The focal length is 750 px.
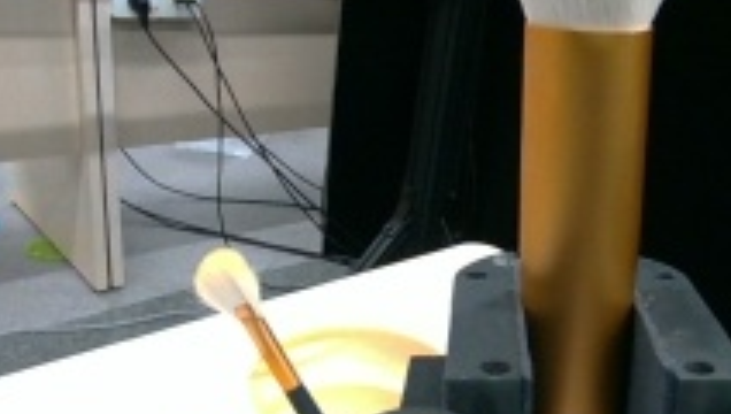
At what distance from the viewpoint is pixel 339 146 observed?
1.50 m

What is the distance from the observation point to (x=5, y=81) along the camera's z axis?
4.883ft

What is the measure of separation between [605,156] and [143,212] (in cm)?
214.6

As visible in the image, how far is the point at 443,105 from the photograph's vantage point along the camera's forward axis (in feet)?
4.52

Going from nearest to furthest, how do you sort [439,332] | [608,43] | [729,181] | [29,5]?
[608,43] → [439,332] → [729,181] → [29,5]

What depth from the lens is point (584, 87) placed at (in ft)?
0.27

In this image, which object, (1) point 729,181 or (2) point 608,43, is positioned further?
(1) point 729,181

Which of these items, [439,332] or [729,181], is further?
[729,181]

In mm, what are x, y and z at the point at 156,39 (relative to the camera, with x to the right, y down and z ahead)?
(-399, -327, 1597)

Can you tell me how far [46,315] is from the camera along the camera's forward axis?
1655 mm

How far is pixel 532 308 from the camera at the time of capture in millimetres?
91

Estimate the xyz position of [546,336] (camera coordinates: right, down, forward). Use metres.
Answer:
(0.023, 0.016, 0.090)

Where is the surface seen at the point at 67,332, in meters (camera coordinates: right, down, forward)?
(-0.582, 0.255, 1.596)

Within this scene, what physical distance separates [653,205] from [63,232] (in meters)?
1.34

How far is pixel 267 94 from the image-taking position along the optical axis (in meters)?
1.78

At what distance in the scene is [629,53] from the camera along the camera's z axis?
8.1 cm

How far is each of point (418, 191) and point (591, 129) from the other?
54.85 inches

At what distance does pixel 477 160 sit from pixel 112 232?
815 millimetres

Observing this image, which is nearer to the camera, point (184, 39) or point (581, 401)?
point (581, 401)

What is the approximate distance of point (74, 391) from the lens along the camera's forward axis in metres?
0.43

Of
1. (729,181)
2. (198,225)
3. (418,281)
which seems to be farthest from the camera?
(198,225)

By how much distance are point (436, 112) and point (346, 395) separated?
1131 mm

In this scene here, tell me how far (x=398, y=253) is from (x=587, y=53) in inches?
57.06
